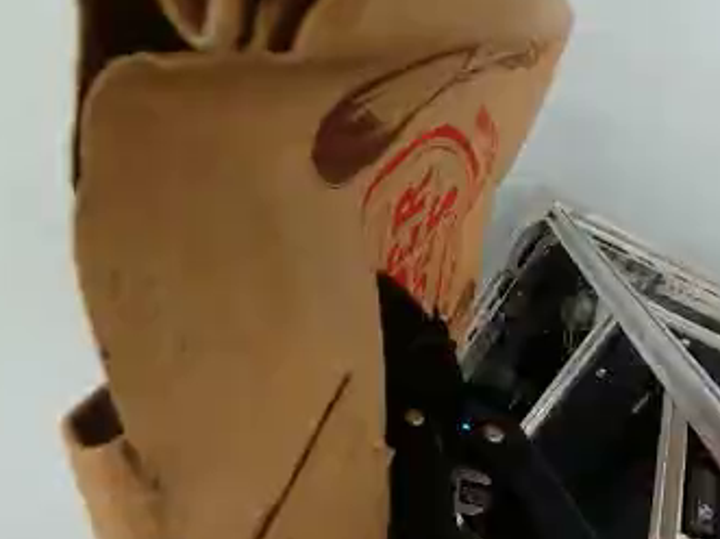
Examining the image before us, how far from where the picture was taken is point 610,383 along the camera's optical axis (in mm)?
410

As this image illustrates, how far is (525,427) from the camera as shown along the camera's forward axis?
0.454 m

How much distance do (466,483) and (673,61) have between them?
0.651m

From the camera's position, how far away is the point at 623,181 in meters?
0.656

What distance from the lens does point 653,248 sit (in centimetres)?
63.7

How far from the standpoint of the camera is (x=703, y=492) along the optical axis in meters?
0.291

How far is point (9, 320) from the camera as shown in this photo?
2.722 ft

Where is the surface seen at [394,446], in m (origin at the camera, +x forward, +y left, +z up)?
(0.130, -0.008, -0.042)

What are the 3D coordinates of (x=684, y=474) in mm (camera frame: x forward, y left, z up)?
(298, -180, -113)

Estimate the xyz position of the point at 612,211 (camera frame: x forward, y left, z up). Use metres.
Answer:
(0.673, -0.330, 0.078)

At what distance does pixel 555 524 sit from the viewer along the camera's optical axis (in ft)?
0.355

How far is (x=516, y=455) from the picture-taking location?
12.3 cm

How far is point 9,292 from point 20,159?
21.8cm

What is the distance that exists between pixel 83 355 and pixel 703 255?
0.929 meters

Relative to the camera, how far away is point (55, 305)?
81.2 centimetres
